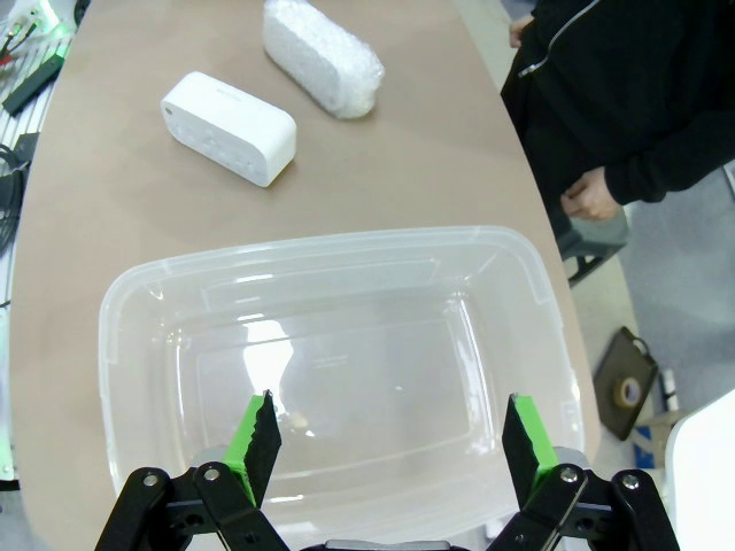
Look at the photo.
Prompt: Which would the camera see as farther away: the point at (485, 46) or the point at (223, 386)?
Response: The point at (485, 46)

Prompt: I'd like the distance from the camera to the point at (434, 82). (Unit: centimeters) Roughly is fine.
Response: 49 centimetres

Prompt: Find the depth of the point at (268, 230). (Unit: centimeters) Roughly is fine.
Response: 39 centimetres

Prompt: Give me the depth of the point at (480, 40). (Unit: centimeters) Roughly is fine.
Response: 186 centimetres

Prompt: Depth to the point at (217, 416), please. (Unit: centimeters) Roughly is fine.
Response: 33 centimetres

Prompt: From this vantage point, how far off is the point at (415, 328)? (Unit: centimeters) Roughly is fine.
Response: 38 centimetres

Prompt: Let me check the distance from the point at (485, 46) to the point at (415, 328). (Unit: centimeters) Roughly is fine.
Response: 201 centimetres

